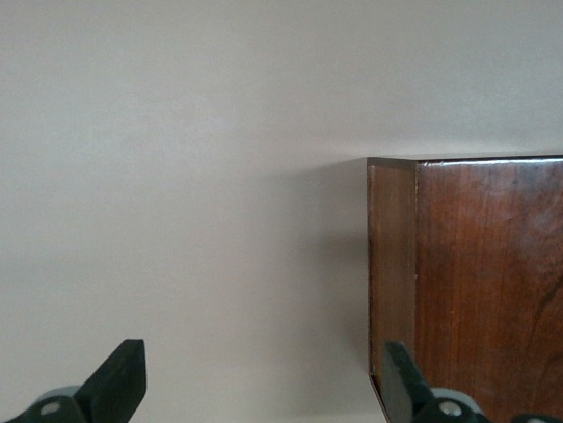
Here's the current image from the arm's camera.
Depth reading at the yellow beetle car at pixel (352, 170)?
I'd need a view that shows the yellow beetle car, and this one doesn't.
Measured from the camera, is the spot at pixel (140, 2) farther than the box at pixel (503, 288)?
Yes
